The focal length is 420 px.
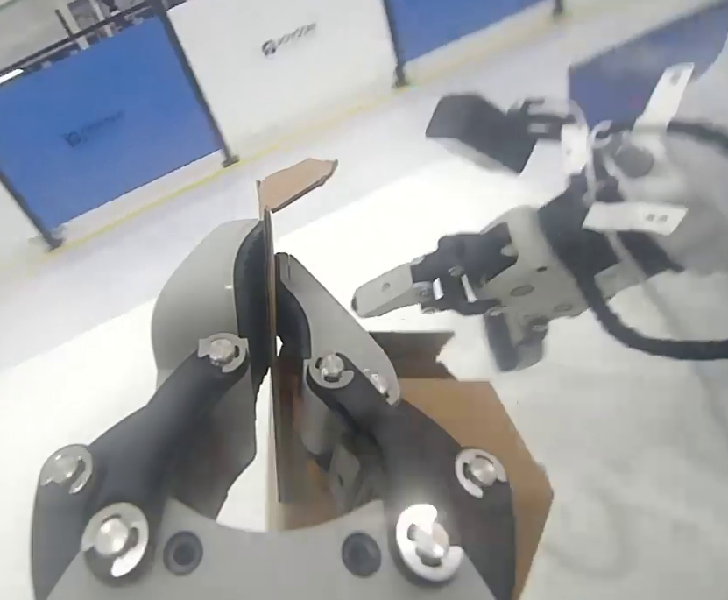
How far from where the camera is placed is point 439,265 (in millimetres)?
237

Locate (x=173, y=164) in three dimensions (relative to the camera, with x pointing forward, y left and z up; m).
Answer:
(2.870, 1.408, 1.012)

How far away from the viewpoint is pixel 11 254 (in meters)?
2.742

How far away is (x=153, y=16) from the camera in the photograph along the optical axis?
2.310 metres

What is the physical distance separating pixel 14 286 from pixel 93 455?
136.16 inches

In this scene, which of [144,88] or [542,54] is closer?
[144,88]

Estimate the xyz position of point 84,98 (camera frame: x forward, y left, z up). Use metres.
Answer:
(2.393, 1.852, 1.352)

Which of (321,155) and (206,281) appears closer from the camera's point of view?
(206,281)

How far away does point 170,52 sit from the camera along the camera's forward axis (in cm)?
245.4

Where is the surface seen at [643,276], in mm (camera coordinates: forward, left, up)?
(218, -129, 11)

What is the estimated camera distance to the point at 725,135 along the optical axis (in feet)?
0.507

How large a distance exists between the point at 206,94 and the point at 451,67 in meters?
1.887

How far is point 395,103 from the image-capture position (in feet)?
10.016

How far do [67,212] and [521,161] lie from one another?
3440 millimetres

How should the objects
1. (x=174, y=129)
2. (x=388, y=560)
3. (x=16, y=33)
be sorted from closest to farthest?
(x=388, y=560) < (x=174, y=129) < (x=16, y=33)

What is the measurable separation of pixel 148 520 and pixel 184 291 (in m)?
0.060

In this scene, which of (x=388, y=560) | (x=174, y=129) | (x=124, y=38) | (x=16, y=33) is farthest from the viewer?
(x=16, y=33)

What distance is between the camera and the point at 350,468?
0.087m

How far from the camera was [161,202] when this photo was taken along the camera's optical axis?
2.907m

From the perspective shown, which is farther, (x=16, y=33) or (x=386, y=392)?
(x=16, y=33)

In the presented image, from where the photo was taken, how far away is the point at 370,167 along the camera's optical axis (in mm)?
2400

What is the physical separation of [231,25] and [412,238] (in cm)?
279.9

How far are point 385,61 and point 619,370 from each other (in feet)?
10.950
